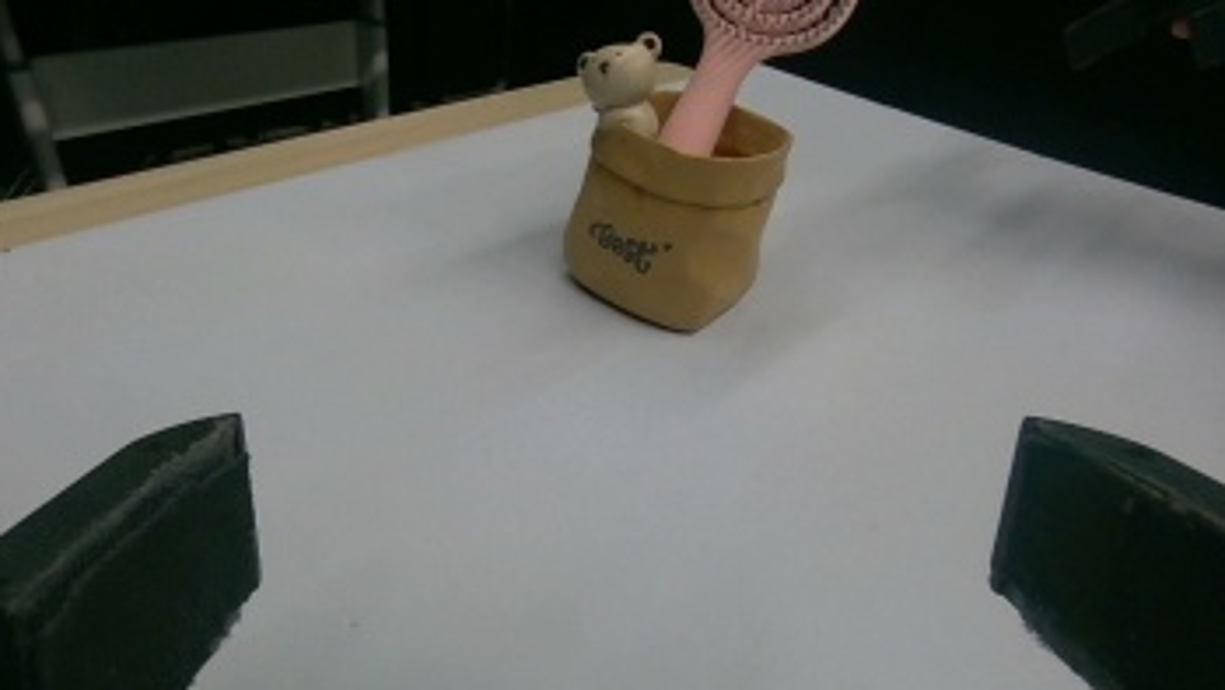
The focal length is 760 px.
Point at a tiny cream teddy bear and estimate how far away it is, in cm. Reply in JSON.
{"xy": [614, 68], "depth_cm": 28.3}
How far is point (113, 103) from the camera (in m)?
1.501
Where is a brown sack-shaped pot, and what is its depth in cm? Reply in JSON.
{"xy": [663, 243], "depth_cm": 29.8}
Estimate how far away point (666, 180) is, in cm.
28.4
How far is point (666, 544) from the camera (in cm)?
23.5
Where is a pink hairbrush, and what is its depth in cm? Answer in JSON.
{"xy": [771, 15], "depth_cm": 30.6}
